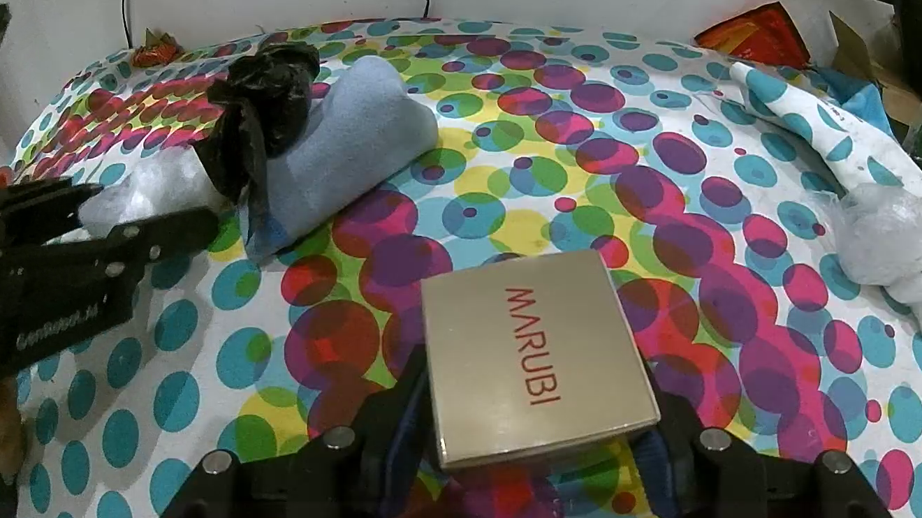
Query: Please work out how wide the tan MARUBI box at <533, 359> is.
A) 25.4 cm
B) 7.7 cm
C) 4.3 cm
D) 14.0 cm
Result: C) 4.3 cm
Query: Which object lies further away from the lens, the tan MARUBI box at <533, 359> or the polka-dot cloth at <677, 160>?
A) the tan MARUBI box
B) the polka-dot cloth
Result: B) the polka-dot cloth
